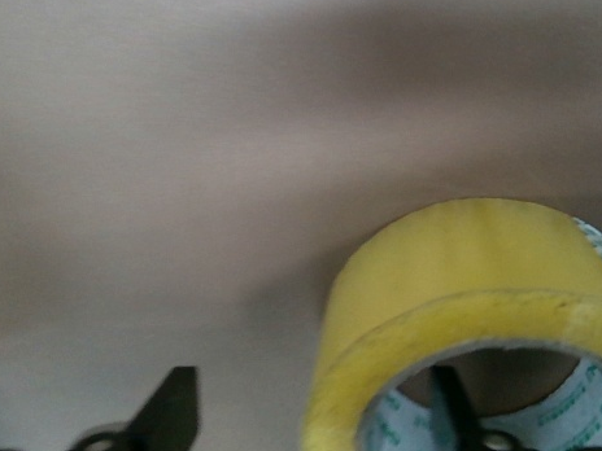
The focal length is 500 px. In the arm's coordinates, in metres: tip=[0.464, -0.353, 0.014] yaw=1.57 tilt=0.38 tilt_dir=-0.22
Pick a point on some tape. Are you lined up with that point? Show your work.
Tape: pixel (497, 268)
Spot straight below the gripper: (317, 366)
Gap right in the image ≈ 0.048 m
Gap up in the image ≈ 0.062 m
Image right, in the arm's axes = (cos(yaw), sin(yaw)) = (cos(1.57), sin(1.57)) = (0.001, 1.000)
Image up, in the arm's axes = (-sin(yaw), cos(yaw)) = (-1.000, 0.001)
Move = gap right · image right + gap up · image up = 0.048 · (0.001, 1.000) + 0.062 · (-1.000, 0.001) = (-0.062, 0.048) m
Target = tip + move = (0.464, -0.353) + (-0.062, 0.048) = (0.402, -0.305) m
Distance to move = √((-0.062)² + 0.048²) = 0.078 m
Lined up (within 0.02 m)? 0.078 ≥ 0.02, so no
